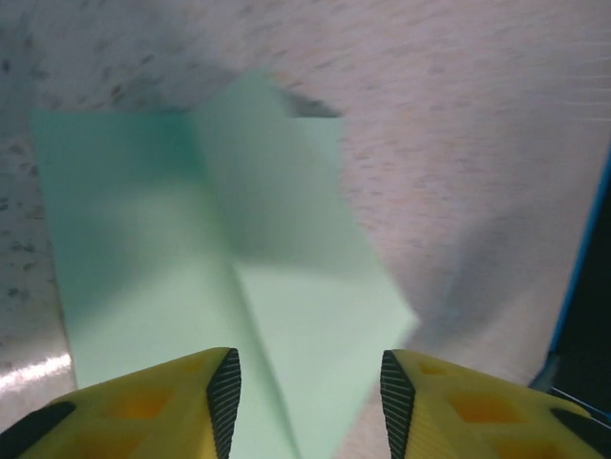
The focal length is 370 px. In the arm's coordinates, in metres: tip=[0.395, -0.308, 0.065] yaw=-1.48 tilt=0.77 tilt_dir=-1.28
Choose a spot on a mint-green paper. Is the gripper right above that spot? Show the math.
Mint-green paper: pixel (204, 231)
Where the gripper would land: (217, 298)
Error right in the picture ≈ -0.002 m
Error up in the picture ≈ 0.024 m
Picture right, in the arm's axes = (cos(yaw), sin(yaw)) = (cos(-1.48), sin(-1.48)) = (0.091, -0.996)
Picture up, in the arm's axes = (-sin(yaw), cos(yaw)) = (0.996, 0.091)
Move = error right × picture right + error up × picture up = -0.002 × (0.091, -0.996) + 0.024 × (0.996, 0.091) = (0.024, 0.004) m
Goal = tip + move = (0.395, -0.308) + (0.024, 0.004) = (0.419, -0.304) m
Distance to move = √(0.024² + 0.004²) = 0.024 m
Lined up (within 0.02 m)? 0.024 ≥ 0.02, so no
